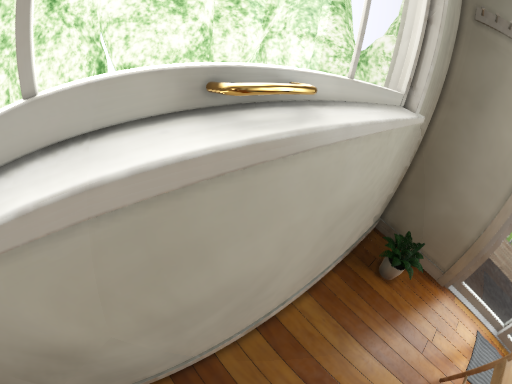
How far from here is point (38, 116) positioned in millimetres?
88

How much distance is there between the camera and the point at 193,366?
2.081ft

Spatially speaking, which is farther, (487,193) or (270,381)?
(487,193)

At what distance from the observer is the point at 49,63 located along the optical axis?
1.572 metres

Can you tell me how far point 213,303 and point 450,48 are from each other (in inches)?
54.19

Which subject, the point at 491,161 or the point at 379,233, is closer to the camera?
the point at 491,161

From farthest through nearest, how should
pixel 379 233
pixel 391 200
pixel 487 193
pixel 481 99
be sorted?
pixel 379 233 > pixel 391 200 > pixel 487 193 > pixel 481 99

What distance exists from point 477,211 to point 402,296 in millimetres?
683

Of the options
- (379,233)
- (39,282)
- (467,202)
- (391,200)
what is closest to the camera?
(39,282)

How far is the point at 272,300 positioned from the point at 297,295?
270mm

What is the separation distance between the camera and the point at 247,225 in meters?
0.282

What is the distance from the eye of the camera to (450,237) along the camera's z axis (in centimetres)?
94.0

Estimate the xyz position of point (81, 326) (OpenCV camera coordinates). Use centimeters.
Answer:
(-23.5, 18.1, 18.0)

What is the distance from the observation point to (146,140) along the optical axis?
0.412ft

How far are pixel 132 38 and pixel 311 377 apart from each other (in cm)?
396.8

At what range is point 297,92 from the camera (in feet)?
0.586

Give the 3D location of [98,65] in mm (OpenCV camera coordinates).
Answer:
(-2693, -2163, 2525)

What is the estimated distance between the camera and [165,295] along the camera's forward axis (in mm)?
259

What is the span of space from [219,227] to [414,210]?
1395 mm

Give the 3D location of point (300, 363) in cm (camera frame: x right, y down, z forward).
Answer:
(18.8, 72.4, 69.2)

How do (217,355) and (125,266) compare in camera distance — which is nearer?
(125,266)

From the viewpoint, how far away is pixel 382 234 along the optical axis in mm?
1363

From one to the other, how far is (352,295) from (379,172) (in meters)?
0.731
